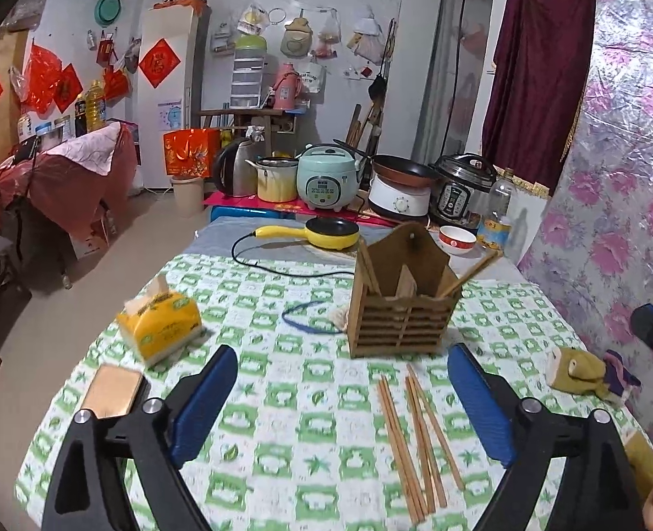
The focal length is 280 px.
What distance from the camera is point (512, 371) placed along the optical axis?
0.38m

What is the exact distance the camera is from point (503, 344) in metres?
0.44

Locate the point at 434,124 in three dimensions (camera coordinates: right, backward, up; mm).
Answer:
(897, -2051, 1198)

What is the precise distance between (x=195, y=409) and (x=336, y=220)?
2.538 ft

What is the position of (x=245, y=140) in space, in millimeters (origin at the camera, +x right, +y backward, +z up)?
(-313, -975, 476)

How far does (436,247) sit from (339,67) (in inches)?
88.10

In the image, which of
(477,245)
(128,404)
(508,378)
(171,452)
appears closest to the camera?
(171,452)

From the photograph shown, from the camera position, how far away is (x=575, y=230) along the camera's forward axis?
1.780 feet

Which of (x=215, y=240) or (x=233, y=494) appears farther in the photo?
(x=215, y=240)

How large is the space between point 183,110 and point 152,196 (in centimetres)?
84.2

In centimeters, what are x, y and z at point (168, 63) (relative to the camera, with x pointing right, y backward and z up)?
(-130.0, -157.0, 161.6)

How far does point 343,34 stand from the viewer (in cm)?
174.5

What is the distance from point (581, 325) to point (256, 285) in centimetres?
82.2

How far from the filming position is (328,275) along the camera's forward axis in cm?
60.1

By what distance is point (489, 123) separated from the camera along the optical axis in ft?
3.01

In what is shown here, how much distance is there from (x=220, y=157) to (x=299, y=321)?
0.76m

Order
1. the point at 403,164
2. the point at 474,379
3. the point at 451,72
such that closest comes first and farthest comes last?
the point at 474,379, the point at 403,164, the point at 451,72

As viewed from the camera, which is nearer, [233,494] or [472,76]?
[233,494]

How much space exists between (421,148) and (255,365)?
7.604 ft

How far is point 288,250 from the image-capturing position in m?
0.71

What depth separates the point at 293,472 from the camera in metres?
0.24

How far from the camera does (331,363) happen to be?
393mm

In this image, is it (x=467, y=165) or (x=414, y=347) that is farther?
(x=467, y=165)
